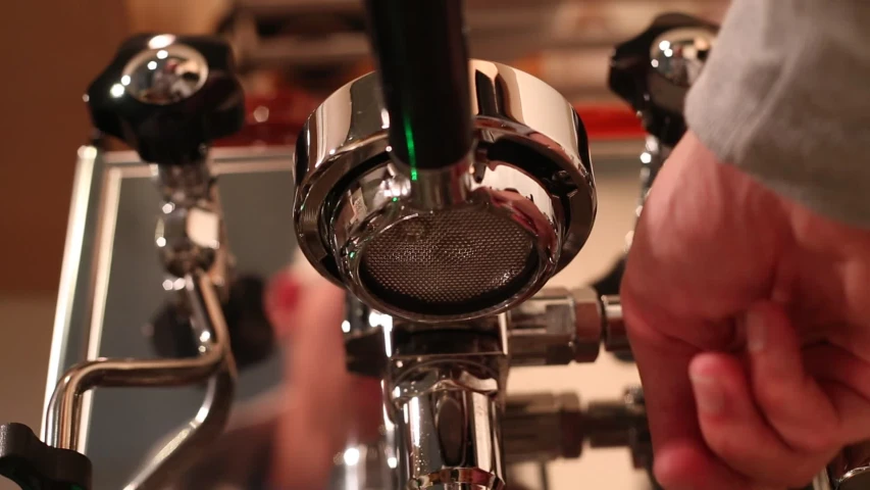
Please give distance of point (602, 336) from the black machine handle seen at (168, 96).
173 millimeters
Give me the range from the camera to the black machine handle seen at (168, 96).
480 millimeters
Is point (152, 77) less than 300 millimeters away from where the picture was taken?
no
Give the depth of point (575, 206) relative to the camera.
421 millimeters
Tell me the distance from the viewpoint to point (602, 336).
478 millimeters
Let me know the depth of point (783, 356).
418 millimeters
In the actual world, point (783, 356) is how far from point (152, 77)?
234 millimeters
